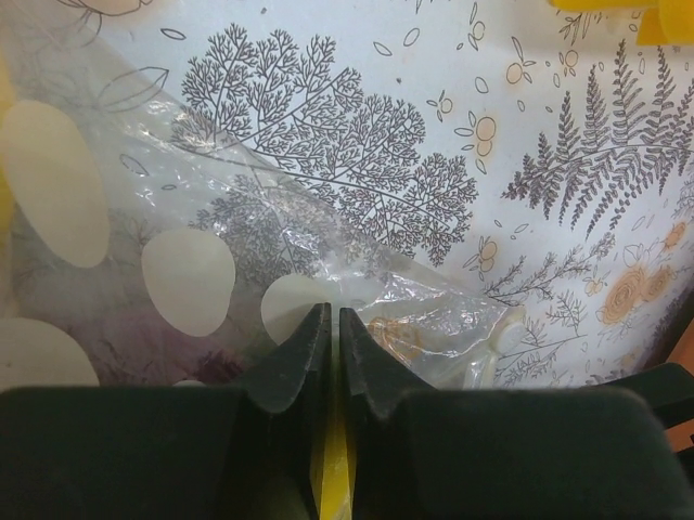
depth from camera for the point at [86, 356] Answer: Roughly 13.5 centimeters.
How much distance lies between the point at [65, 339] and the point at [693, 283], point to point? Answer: Roughly 42.5 centimeters.
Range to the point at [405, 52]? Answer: Roughly 14.6 centimeters.
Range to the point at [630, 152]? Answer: Roughly 22.9 centimeters.
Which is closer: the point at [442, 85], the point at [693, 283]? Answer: The point at [442, 85].
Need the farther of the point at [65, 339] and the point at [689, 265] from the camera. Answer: The point at [689, 265].
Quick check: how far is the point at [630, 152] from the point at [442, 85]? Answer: Roughly 14.0 centimeters.
